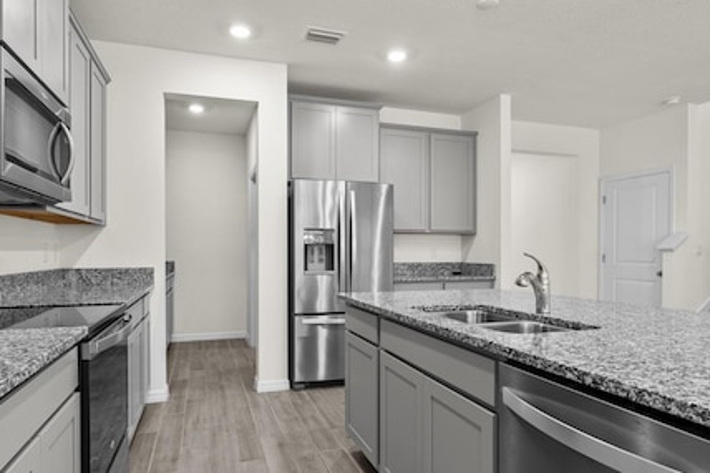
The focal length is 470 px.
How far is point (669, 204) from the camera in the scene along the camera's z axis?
206 inches

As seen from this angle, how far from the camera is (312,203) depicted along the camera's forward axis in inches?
154

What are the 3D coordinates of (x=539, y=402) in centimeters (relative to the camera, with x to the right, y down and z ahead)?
(45, 40, 112)

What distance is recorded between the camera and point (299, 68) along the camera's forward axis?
4033mm

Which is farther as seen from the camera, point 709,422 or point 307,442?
point 307,442

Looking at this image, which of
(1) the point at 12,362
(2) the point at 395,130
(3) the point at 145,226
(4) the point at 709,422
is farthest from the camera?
(2) the point at 395,130

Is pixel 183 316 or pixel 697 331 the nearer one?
pixel 697 331

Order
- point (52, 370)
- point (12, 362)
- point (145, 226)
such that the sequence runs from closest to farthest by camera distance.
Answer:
point (12, 362) → point (52, 370) → point (145, 226)

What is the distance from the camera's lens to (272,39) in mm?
3440

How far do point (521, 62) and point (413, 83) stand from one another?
0.97 meters

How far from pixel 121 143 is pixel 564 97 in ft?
13.8

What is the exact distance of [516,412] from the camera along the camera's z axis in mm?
1174

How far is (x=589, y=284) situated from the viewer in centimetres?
608

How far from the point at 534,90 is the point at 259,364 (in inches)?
145

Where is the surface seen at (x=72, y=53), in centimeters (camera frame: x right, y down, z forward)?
(-153, -98, 252)

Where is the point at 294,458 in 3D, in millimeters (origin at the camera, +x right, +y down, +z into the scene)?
(-334, 1221, 2497)

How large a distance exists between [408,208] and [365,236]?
0.97 metres

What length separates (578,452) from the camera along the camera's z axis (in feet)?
3.26

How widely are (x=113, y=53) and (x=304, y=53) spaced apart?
4.66 feet

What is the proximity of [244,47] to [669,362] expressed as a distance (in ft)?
11.2

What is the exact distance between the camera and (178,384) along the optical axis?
12.7 feet

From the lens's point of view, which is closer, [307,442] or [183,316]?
[307,442]

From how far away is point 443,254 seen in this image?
536 cm
